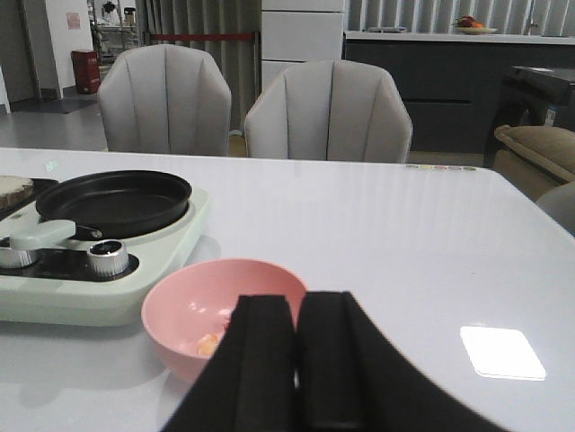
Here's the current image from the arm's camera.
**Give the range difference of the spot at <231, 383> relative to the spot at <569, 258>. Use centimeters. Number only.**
-48

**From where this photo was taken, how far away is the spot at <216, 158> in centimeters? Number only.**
91

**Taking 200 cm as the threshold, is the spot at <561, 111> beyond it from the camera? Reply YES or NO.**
NO

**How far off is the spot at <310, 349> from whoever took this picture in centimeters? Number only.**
9

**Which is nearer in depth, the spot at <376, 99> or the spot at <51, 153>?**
spot at <51, 153>

